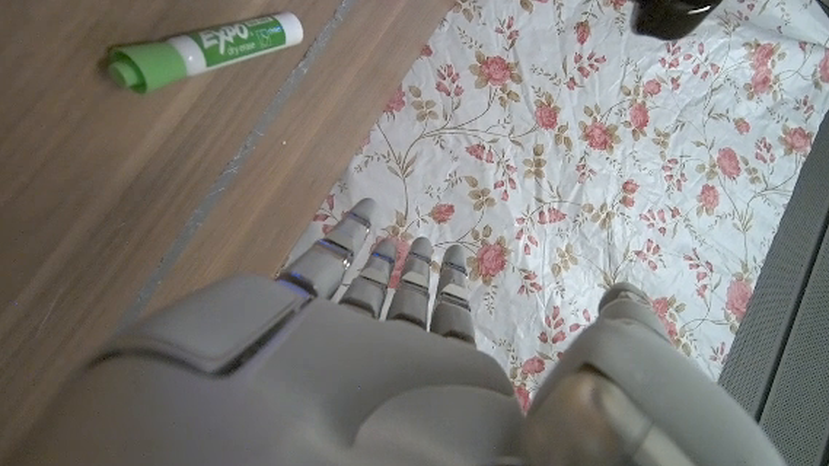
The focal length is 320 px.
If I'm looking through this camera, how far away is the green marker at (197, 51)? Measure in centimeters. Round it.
17 cm
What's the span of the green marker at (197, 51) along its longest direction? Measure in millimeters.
115 mm
